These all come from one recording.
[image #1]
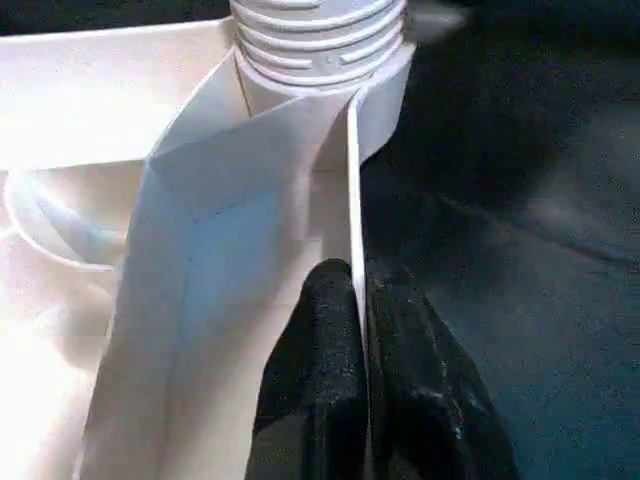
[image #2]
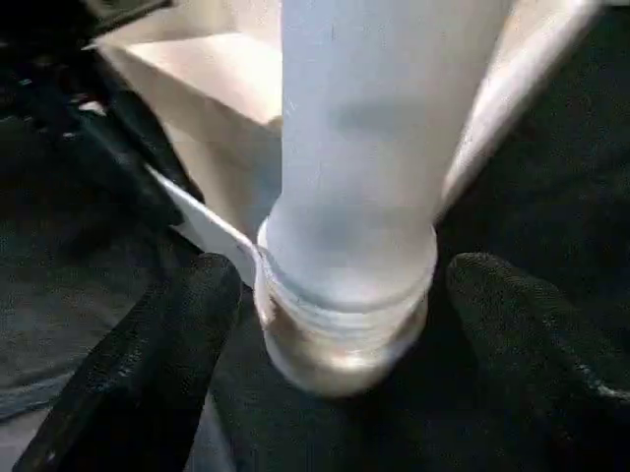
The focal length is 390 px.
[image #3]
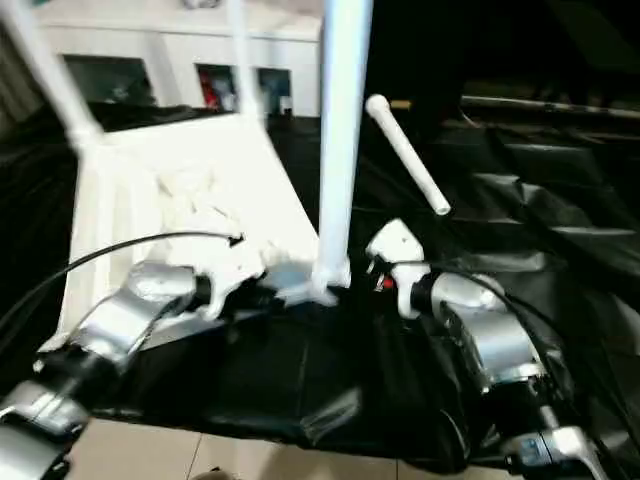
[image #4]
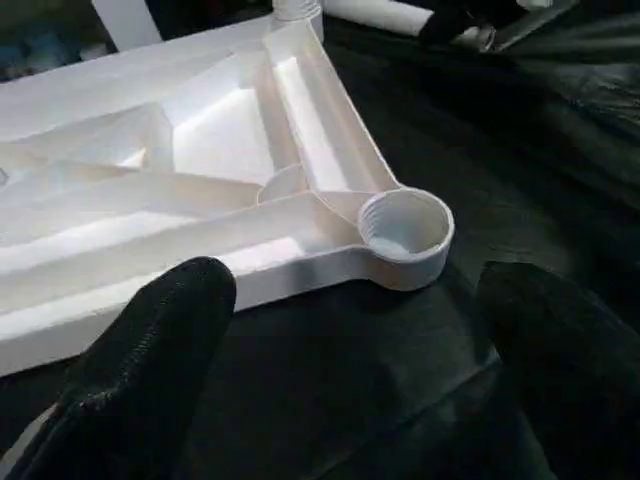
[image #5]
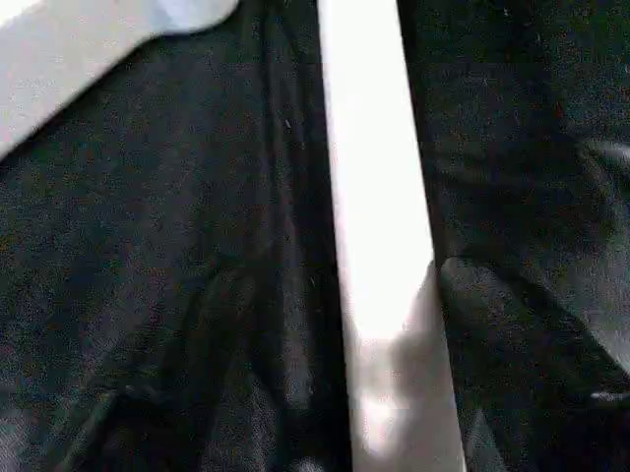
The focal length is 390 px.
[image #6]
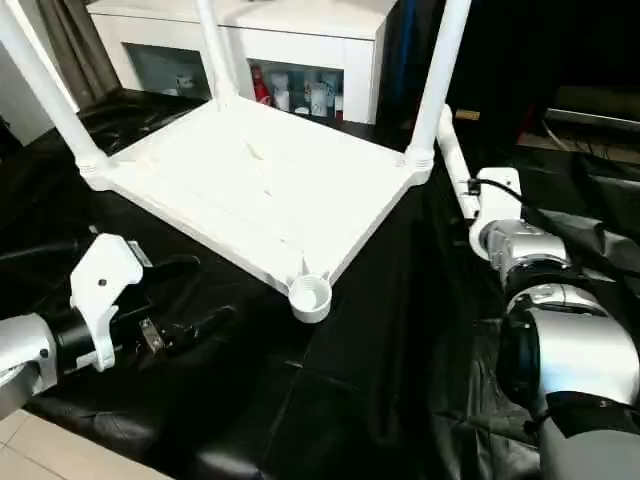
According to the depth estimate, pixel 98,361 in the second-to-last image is 12.2 cm from the camera.
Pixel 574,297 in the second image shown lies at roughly 18.5 cm from the camera.
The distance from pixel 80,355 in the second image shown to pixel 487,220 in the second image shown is 20.1 cm.
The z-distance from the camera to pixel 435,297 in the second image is 18.0 cm.
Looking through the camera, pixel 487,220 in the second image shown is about 20.6 cm away.
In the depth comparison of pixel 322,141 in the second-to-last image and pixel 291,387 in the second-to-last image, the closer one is pixel 291,387 in the second-to-last image.
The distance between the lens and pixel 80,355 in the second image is 15.1 cm.
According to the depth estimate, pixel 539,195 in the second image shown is 22.0 cm from the camera.
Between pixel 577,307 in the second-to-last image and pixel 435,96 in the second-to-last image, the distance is 10.4 cm.
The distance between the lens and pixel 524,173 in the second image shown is 23.0 cm.
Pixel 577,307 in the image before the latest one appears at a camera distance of 13.2 cm.
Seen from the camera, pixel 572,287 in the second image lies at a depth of 18.8 cm.
